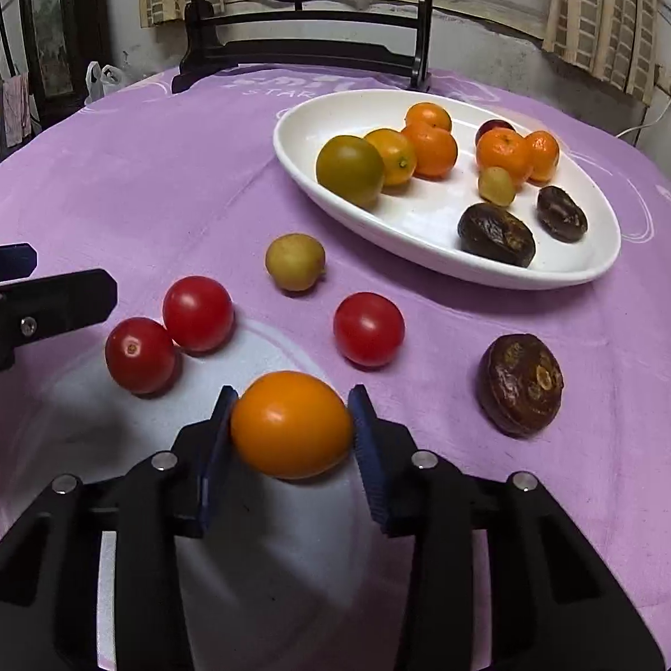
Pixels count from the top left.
To grasp the tomato seen at (369,325), the gripper must open about 1.1 inches.
Measured across, the orange seen at (291,426) comes to 1.4 inches.
The purple cloth seen at (151,186) has a depth from the camera of 9.0 inches.
Seen from the camera, the dark brown fruit seen at (518,378) lies at a depth of 4.2 inches.
The dark brown fruit seen at (518,378) and the orange seen at (291,426) sit about 3.3 inches from each other.
